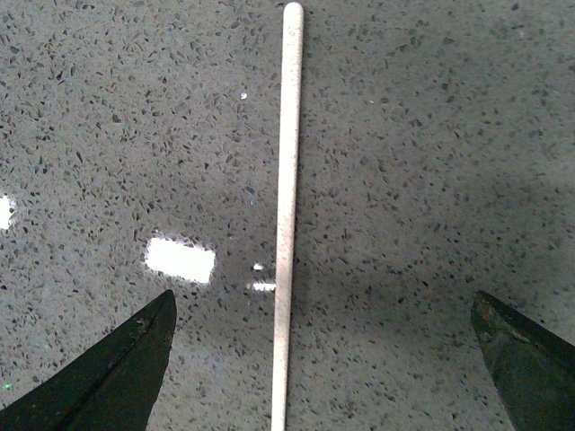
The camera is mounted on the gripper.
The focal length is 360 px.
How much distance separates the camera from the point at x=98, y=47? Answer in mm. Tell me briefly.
The z-distance from the camera to the point at x=98, y=47 is 137 mm.

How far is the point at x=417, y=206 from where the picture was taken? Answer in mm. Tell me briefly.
The depth of the point at x=417, y=206 is 132 mm.

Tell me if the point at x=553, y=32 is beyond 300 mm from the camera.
no

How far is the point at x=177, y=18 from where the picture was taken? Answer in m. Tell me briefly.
The estimated depth of the point at x=177, y=18 from the camera is 0.133 m.

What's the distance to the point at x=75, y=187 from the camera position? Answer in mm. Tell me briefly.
Relative to the camera, the point at x=75, y=187 sits at a depth of 143 mm.

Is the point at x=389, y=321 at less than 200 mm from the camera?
yes

